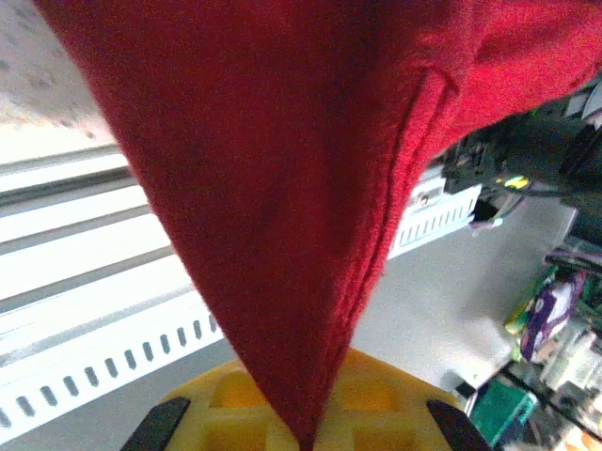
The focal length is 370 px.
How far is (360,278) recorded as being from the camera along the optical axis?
91 millimetres

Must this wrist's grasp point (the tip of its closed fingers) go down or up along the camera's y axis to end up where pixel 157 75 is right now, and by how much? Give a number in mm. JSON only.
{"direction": "up", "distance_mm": 89}

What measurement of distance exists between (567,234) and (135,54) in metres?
0.732

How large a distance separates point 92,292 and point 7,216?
0.056m

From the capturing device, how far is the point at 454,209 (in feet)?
1.217

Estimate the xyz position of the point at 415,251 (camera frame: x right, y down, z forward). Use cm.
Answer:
(11.4, 2.6, 36.6)

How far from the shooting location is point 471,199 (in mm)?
384

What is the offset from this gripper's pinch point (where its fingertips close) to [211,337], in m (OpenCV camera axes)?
(-0.064, 0.045, 0.162)

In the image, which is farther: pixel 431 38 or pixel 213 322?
pixel 213 322

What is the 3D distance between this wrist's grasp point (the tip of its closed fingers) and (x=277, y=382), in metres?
0.025

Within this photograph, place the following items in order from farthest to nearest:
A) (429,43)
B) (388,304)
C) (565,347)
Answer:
(565,347) → (388,304) → (429,43)

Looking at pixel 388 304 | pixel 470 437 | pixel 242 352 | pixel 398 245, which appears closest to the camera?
pixel 470 437

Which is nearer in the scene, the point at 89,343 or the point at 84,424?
the point at 89,343

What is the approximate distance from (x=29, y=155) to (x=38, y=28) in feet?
0.164

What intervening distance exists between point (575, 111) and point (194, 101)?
494mm

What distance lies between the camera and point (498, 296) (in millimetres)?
564

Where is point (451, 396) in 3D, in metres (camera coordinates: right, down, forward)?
(0.026, 0.030, 0.064)

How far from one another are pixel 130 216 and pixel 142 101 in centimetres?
7.8

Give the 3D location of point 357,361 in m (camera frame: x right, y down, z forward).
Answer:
(0.012, 0.029, 0.077)

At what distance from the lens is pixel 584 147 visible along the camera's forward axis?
29.6 cm

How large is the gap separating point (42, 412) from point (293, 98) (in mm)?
221

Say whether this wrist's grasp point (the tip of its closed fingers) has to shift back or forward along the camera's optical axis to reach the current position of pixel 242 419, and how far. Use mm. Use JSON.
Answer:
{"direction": "back", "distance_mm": 35}

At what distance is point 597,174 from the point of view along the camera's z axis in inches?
11.15

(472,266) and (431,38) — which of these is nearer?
(431,38)

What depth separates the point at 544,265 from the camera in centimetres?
62.9

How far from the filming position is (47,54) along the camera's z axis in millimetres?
142

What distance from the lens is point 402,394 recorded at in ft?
0.210
